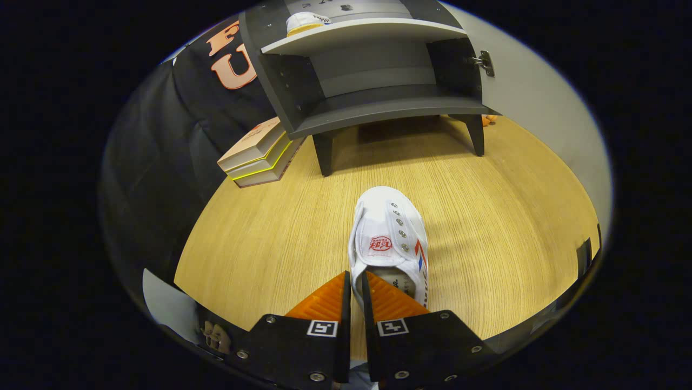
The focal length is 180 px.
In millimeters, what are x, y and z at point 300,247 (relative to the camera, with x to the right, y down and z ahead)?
(-68, 70, 224)

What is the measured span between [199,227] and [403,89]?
2.257 feet

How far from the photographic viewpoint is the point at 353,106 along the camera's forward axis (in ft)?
0.88

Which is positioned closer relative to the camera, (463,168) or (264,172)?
(463,168)

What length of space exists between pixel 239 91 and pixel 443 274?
3.360 feet

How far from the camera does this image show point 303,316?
7.7 centimetres

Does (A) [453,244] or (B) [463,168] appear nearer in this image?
(A) [453,244]

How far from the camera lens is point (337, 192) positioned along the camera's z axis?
0.28m

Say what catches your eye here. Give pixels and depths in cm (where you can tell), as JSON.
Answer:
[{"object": "white canvas shoe", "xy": [390, 238], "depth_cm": 13.1}, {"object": "metal hinge", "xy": [483, 62]}, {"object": "wooden tabletop", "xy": [270, 238], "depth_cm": 25.6}, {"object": "dark grey cabinet", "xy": [373, 108], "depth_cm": 23.4}]

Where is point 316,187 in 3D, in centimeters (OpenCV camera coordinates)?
(-6.1, -3.1, 31.0)

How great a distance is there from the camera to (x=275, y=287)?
0.19 meters

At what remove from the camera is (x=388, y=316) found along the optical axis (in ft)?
0.25

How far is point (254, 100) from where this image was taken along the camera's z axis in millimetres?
616

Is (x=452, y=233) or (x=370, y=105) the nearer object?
(x=452, y=233)

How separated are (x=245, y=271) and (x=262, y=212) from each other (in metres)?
0.14

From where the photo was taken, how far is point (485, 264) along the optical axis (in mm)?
134

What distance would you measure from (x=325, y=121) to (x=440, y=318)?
284mm

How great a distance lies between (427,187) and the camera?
23.0 cm
